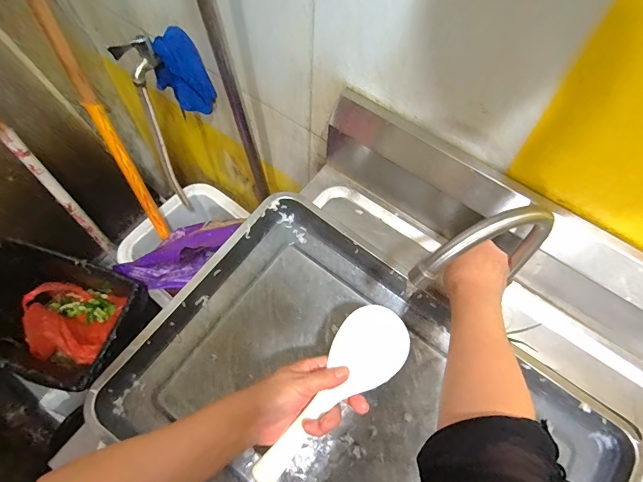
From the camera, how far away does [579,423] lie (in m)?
0.498

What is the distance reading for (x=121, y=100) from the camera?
3.794 ft

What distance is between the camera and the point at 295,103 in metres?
0.651

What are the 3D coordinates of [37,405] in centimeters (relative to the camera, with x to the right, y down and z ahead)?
(-87.4, 50.9, 109.6)

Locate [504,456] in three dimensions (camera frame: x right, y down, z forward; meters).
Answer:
(0.120, 0.142, 0.238)

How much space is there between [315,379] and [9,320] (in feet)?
3.437

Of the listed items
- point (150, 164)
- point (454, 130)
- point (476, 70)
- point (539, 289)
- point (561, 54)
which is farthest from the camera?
point (150, 164)

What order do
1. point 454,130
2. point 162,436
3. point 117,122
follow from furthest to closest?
1. point 117,122
2. point 454,130
3. point 162,436

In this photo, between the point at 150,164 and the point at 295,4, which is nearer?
the point at 295,4

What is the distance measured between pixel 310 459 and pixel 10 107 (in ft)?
3.645

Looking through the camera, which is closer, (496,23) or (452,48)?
(496,23)

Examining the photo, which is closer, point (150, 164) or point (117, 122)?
point (117, 122)

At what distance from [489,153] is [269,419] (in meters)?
0.402

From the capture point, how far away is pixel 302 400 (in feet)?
1.198

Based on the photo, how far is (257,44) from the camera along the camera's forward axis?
2.033 feet

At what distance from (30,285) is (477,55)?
116.2 centimetres

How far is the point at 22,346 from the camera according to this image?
0.925 meters

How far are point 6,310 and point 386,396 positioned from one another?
1055 millimetres

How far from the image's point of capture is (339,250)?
57.1 centimetres

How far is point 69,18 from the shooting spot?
905 mm

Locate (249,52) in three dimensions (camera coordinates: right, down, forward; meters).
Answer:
(-0.120, -0.311, 0.646)

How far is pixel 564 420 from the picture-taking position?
0.501 m

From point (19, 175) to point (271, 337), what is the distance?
952 millimetres
